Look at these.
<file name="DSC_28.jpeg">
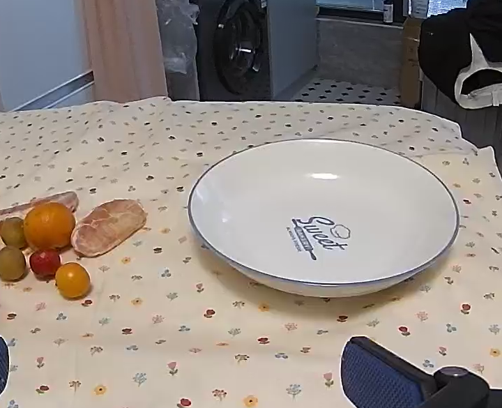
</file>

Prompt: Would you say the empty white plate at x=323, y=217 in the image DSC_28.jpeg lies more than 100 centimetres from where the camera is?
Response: no

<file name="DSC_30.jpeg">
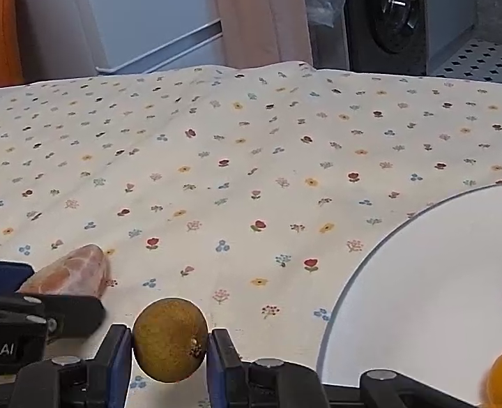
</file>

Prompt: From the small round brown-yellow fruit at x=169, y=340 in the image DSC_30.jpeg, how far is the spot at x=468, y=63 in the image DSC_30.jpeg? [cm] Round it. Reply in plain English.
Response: Roughly 239 centimetres in a straight line.

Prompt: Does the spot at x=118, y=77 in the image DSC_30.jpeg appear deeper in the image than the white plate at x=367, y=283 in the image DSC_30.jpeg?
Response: yes

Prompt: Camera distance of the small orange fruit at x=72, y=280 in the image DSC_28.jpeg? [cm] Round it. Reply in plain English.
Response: The camera is 36 centimetres from the small orange fruit at x=72, y=280 in the image DSC_28.jpeg.

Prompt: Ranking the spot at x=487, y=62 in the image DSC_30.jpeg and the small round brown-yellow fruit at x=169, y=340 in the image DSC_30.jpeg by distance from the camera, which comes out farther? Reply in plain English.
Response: Probably the spot at x=487, y=62 in the image DSC_30.jpeg.

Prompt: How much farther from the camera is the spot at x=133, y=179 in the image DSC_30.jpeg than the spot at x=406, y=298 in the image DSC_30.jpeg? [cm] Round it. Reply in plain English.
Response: I'd say 14 centimetres.

